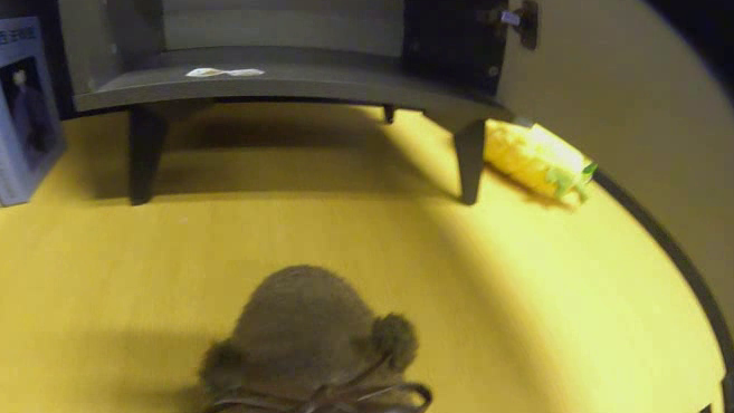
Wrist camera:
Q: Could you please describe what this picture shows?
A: A dark open cabinet on short legs stands on a yellowish wood-like surface, with a brown fuzzy item in front of it, a bright yellow item to the right and a box-like item with a picture on it at the left.
Q: What is the true 3D distance from pixel (145, 383) to the yellow packet at (537, 160)?
A: roughly 18 inches
Q: Give me the depth of the yellow packet at (537, 160).
A: roughly 17 inches
Q: Which is at less depth: pixel (11, 227) or pixel (154, 47)?
A: pixel (11, 227)
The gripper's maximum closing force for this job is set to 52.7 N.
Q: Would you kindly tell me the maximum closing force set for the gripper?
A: The gripper's maximum closing force is set to 52.7 N.
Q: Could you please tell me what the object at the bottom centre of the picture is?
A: A brown fuzzy item with pom-poms and a bow
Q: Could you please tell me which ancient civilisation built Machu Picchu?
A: Machu Picchu was built by the Inca civilisation in the fifteenth century.
